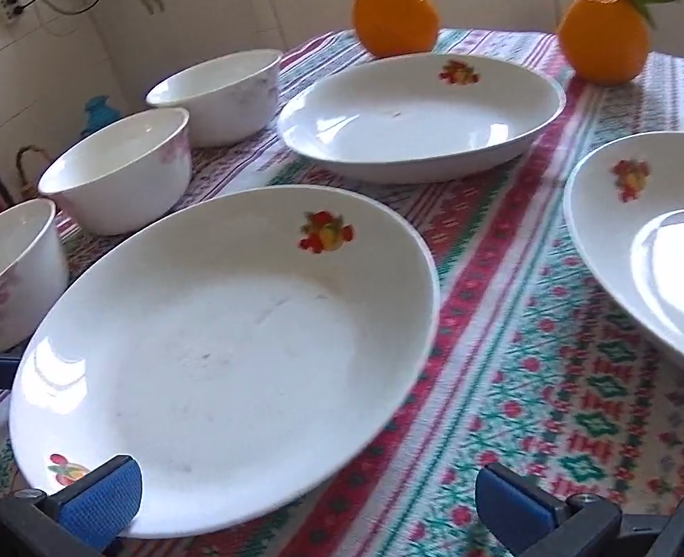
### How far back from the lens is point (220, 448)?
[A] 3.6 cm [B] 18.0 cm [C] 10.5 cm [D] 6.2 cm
B

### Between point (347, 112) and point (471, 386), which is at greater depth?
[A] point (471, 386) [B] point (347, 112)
B

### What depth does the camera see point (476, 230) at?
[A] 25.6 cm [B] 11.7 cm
A

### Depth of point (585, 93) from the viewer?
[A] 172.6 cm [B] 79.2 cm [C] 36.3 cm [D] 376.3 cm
C

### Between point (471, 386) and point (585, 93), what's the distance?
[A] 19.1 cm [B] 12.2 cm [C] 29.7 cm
C

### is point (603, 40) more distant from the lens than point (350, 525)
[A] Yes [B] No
A

